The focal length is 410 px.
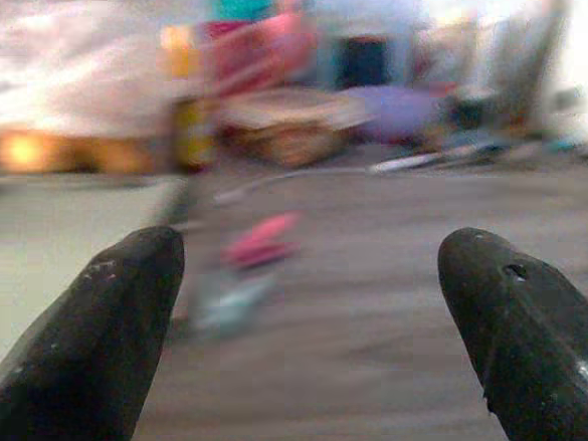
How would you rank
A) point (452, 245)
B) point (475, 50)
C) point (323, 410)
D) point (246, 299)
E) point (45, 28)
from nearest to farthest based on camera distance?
point (452, 245), point (323, 410), point (246, 299), point (45, 28), point (475, 50)

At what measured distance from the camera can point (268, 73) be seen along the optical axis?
20.92 inches

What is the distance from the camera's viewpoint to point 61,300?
0.214 ft

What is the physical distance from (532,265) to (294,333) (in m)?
0.168

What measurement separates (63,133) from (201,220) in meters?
0.167

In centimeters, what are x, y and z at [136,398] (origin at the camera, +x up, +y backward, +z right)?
(-3.2, -7.3, -2.9)

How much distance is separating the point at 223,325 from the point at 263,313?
0.025 meters

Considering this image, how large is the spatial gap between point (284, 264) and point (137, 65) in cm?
26.0

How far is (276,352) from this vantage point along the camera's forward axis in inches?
8.44

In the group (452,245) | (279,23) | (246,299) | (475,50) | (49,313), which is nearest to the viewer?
(49,313)

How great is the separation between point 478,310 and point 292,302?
17.9 centimetres

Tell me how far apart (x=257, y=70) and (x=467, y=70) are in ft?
1.068

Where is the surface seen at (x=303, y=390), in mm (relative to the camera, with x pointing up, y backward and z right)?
(-81, -192, 4)

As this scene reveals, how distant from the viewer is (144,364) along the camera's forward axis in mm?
77

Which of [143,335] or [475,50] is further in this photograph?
[475,50]

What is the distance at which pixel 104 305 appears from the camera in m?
0.064

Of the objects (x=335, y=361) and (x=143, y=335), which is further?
(x=335, y=361)

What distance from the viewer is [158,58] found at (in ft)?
1.342

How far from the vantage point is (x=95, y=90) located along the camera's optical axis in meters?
0.382

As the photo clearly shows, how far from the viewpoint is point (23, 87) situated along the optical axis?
0.382 m

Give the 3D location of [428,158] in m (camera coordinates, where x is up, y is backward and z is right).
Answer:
(0.074, -0.485, 0.159)

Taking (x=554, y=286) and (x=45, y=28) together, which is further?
(x=45, y=28)

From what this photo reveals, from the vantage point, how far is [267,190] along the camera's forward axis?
1.359ft
